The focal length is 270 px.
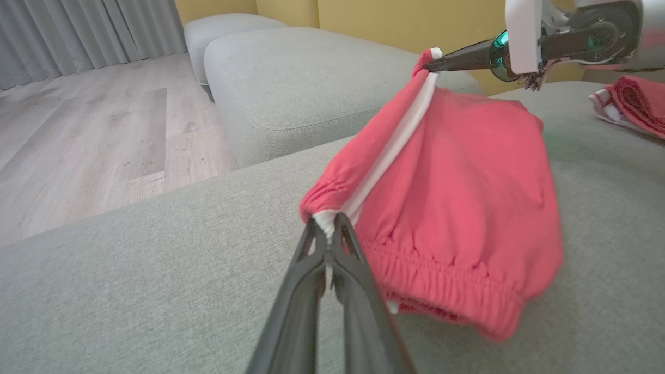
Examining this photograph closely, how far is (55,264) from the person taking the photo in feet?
0.63

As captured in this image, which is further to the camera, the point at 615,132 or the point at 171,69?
the point at 171,69

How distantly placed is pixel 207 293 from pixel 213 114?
1410mm

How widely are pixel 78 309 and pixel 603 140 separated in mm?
493

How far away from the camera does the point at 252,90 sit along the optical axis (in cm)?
58.5

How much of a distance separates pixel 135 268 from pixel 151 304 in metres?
0.04

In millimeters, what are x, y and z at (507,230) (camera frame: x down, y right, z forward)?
(25, 100, 151)

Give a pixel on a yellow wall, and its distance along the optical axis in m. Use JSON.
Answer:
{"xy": [387, 14], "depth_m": 0.915}

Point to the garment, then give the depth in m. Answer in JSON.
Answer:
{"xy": [458, 199], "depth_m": 0.158}

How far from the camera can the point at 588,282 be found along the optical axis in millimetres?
153

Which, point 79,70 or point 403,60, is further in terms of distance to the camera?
point 79,70

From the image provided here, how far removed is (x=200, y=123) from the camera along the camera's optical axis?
130.3 centimetres

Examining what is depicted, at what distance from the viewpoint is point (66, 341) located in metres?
0.14

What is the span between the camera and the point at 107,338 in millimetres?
142

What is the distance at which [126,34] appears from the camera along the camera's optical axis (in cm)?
254.3

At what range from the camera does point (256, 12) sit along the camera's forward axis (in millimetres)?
2201

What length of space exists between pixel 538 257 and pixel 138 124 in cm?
167.9

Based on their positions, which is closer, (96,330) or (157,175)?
(96,330)

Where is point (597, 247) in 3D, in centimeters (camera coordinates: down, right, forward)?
(4.0, 17.8, 17.3)
